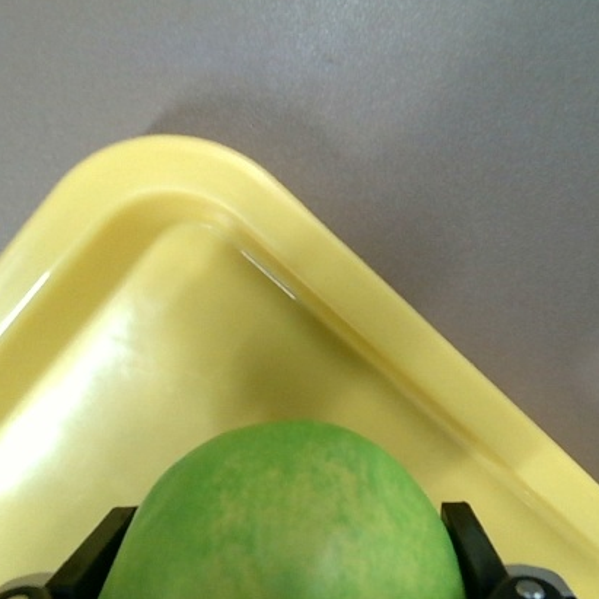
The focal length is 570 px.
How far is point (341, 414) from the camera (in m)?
0.181
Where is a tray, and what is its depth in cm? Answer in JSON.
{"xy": [171, 306], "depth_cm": 16.8}
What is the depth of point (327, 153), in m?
0.164
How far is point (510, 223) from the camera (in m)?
0.173
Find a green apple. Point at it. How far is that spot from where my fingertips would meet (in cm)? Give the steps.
Where the fingertips would meet: at (291, 518), depth ≈ 16.4 cm
Green apple: at (287, 542), depth ≈ 10.2 cm
Ahead = object depth - fingertip depth = 10.2 - 16.4 = -6.2 cm
Right of the fingertips ≈ 0.3 cm
Down from the fingertips ≈ -1.8 cm
Distance = √(ahead² + right² + down²) = √((-6.2)² + 0.3² + (-1.8)²) = 6.5 cm
